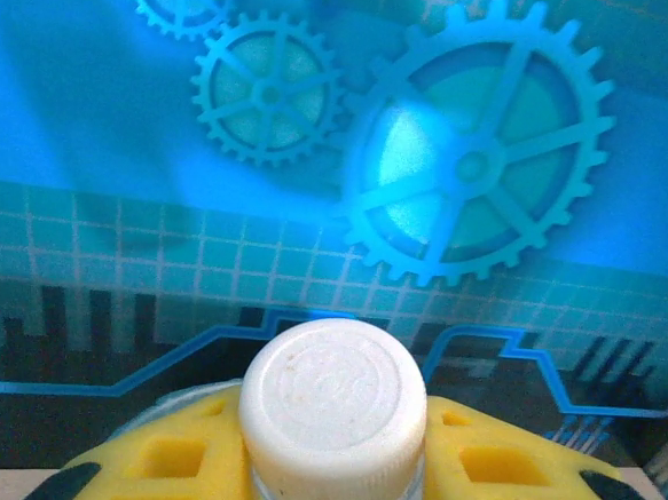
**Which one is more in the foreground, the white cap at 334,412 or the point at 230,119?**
The white cap at 334,412

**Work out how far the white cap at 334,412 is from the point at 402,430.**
1.2 cm

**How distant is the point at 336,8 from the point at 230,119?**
12.2 cm

